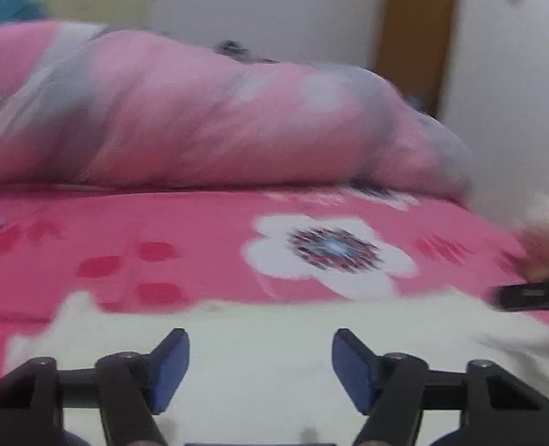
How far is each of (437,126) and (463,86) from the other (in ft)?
3.85

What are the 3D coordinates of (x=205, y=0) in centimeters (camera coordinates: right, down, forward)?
(-41.3, -139.9, 215.2)

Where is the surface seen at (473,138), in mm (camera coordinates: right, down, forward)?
(1018, -445, 1807)

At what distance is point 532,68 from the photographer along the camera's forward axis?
55.60 inches

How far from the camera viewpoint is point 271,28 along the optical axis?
2.34m

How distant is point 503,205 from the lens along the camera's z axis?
1624mm

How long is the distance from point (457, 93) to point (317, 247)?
186.4 centimetres

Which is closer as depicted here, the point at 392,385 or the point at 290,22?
the point at 392,385

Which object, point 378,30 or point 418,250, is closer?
point 418,250

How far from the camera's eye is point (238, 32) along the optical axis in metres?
2.29

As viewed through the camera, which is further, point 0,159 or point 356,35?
point 356,35

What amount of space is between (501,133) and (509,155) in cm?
12.2

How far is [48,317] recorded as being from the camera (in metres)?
0.25

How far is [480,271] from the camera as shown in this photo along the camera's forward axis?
0.49m

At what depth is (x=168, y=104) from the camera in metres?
0.54

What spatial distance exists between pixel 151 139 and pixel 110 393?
515 millimetres

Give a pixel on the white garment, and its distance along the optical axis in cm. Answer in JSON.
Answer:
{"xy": [257, 359], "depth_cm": 22.7}

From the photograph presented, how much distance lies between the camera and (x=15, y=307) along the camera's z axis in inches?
9.65
